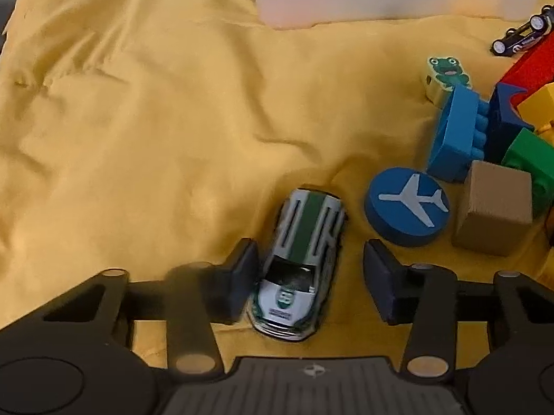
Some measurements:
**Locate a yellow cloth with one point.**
(x=126, y=102)

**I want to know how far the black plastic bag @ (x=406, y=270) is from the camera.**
I can't spot any black plastic bag.

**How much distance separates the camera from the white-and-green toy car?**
Looks like 13.6 cm.

